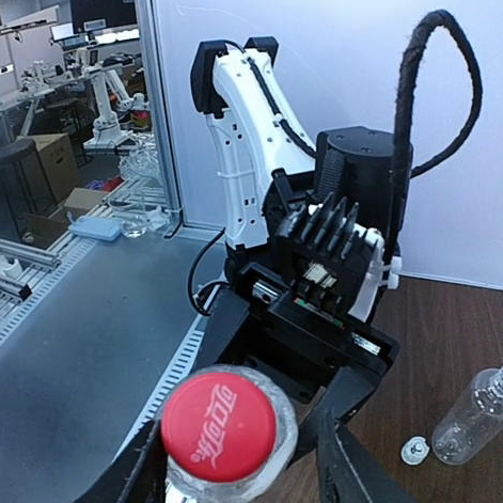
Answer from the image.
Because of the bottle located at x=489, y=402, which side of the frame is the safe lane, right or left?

left

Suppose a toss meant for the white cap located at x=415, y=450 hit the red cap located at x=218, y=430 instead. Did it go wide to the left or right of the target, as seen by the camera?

left

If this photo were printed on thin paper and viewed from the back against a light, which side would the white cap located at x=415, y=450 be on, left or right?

left

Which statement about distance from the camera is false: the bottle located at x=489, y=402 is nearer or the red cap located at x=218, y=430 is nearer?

the bottle is nearer

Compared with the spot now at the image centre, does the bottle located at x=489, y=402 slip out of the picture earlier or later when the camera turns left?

earlier

